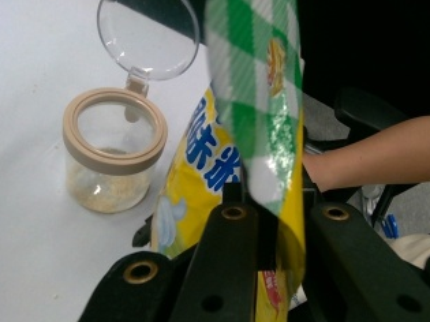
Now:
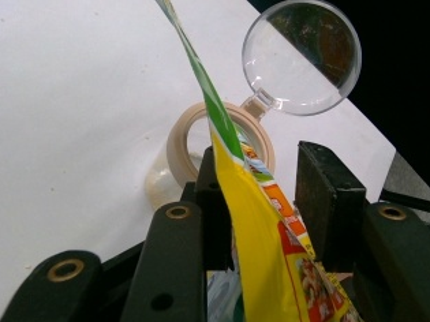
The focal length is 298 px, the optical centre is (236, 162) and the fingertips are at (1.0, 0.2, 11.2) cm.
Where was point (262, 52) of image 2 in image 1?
[119, 29]
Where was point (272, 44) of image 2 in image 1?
[124, 20]
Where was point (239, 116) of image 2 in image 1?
[123, 96]
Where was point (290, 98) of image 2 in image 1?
[158, 65]
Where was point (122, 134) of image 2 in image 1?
[30, 151]
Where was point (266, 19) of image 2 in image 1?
out of view
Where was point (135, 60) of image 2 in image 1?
[23, 83]
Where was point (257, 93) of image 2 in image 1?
[131, 71]
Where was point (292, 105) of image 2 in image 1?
[162, 71]
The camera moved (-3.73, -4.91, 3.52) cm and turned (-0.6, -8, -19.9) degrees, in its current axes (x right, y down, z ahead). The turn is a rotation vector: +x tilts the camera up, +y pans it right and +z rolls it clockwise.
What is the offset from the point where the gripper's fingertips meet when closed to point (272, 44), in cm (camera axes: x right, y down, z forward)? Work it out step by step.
Same point in image 1: (124, 20)
Lens distortion: small
Without the rotation = (124, 20) rotated by (0.6, 8, 19.9) degrees = (221, -1)
Disparity in x = 221 − 272 = -51 px
Pixels from centre = 221 − 236 = -15 px
Depth = (focal length × move right − pixels from centre × move ahead) / disparity = (298 × (-3.73) − (-15) × 3.52) / (-51) = (-1111.54 − (-52.8)) / (-51) = -1058.74 / (-51) = 20.8 cm
Right of the camera = (x − centre x) × depth / focal length = (272 − 236) × 20.8 / 298 = 2.5 cm
Down from the camera = (y − centre y) × depth / focal length = (44 − 162) × 20.8 / 298 = -8.2 cm
Offset = (right, down, depth) − fingertips = (2.5, -8.2, 20.8) − (1.0, 0.2, 11.2) = (1.5, -8.4, 9.6) cm
Between the fingers? no
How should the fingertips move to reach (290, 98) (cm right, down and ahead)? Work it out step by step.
Same point in image 1: (158, 65)
Lens distortion: small
Without the rotation = (158, 65) rotated by (0.6, 8, 19.9) degrees = (237, 50)
Disparity in x = 237 − 290 = -53 px
Pixels from centre = 237 − 236 = 1 px
Depth = (focal length × move right − pixels from centre × move ahead) / disparity = (298 × (-3.73) − 1 × 3.52) / (-53) = (-1111.54 − 3.52) / (-53) = -1115.06 / (-53) = 21.0 cm
Right of the camera = (x − centre x) × depth / focal length = (290 − 236) × 21.0 / 298 = 3.8 cm
Down from the camera = (y − centre y) × depth / focal length = (98 − 162) × 21.0 / 298 = -4.5 cm
Offset = (right, down, depth) − fingertips = (3.8, -4.5, 21.0) − (1.0, 0.2, 11.2) = (2.8, -4.7, 9.8) cm
Between the fingers? no
